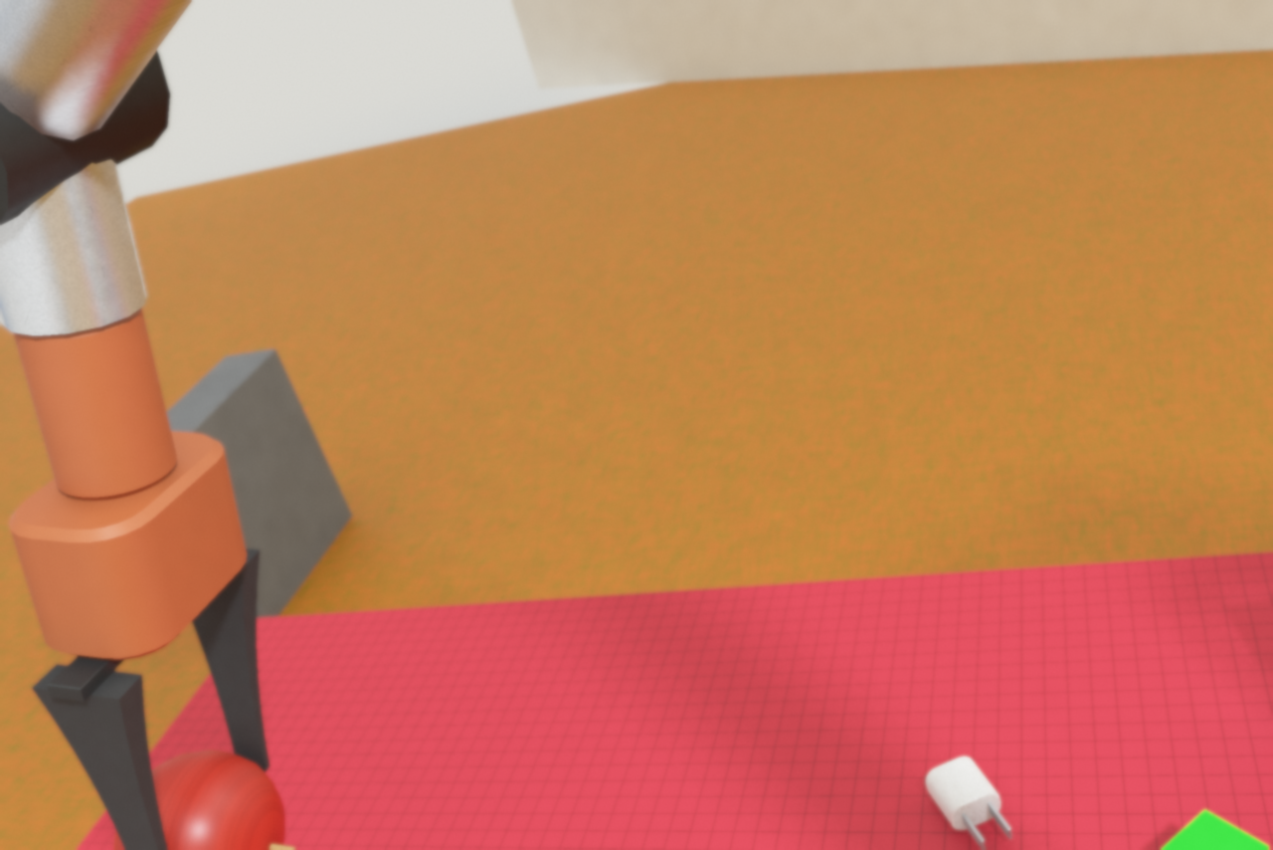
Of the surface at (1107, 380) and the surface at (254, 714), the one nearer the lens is the surface at (254, 714).
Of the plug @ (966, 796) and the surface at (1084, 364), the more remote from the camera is the surface at (1084, 364).
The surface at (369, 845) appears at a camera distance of 26.0 inches.
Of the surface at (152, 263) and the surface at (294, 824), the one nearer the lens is the surface at (294, 824).
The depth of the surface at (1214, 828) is 19.5 inches.
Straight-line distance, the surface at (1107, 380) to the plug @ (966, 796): 72.0 inches.
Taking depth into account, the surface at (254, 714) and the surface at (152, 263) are 181.0 inches apart.
